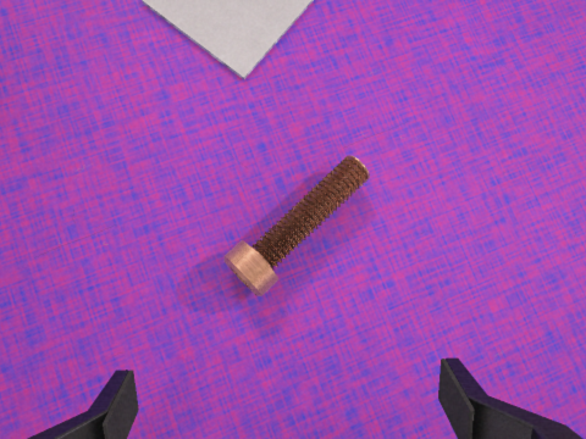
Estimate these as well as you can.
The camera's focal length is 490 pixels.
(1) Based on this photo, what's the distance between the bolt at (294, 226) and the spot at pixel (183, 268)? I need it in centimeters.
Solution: 7.1 cm
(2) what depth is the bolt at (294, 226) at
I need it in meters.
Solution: 0.273 m
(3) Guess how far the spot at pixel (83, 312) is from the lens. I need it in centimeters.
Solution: 27.5 cm
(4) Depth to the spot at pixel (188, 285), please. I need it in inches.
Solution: 11.2 in
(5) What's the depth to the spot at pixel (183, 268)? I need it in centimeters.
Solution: 28.6 cm
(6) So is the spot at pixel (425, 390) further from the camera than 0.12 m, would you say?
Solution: yes
